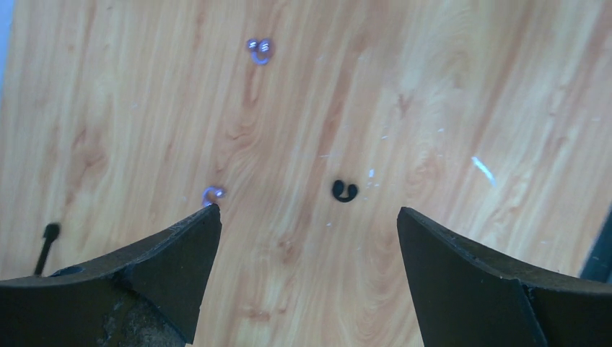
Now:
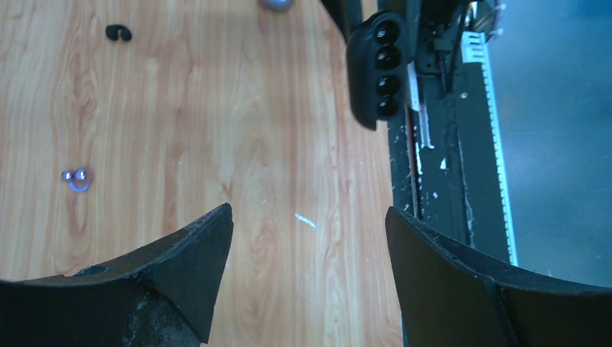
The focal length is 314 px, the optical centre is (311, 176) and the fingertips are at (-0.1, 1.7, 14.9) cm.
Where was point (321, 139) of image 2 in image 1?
[549, 71]
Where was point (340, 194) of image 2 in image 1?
[544, 151]
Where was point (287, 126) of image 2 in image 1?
[507, 43]
